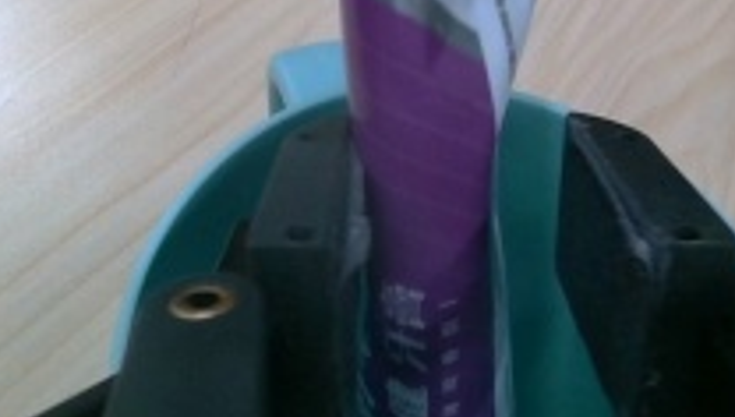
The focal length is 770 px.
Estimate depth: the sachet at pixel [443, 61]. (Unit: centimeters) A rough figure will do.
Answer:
8 centimeters.
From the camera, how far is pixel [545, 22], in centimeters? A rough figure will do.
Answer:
29 centimeters.
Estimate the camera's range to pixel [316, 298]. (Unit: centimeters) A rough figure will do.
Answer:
7 centimeters.
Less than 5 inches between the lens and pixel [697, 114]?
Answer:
No.
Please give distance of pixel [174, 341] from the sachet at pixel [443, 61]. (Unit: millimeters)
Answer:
40 millimeters.
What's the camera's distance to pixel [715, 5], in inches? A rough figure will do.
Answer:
12 inches.
